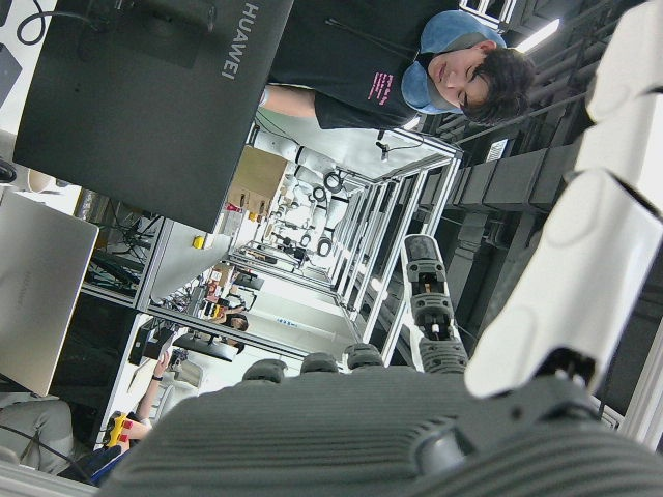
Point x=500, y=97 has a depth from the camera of 47 in.
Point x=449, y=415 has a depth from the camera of 3 in.
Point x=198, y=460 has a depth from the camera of 3 in.
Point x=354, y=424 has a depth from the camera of 3 in.
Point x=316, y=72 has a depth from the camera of 54 in.
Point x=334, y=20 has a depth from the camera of 51 in.
